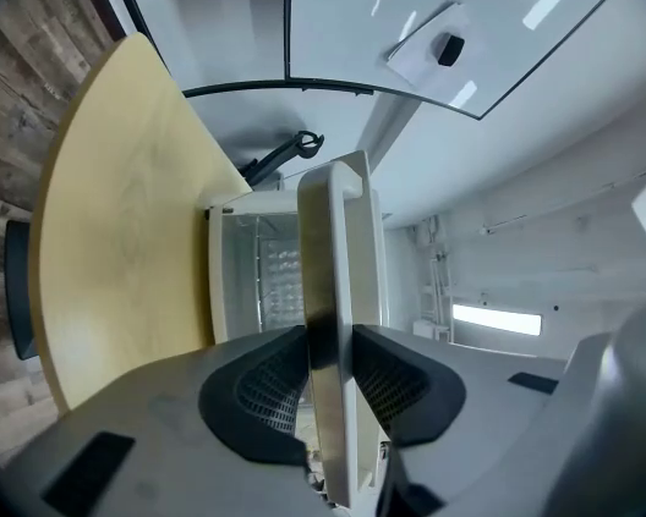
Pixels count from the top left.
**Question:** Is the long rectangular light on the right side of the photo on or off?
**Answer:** Switched on

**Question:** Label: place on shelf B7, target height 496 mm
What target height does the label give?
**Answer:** The label gives a target height of 496 mm.

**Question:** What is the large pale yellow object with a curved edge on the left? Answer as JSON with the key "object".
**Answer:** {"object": "table"}

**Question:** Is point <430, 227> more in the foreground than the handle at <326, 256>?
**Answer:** No.

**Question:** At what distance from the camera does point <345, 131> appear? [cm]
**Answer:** Roughly 104.6 centimetres.

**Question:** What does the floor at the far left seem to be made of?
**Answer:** The floor seems to be made of wood or wood-look planks.

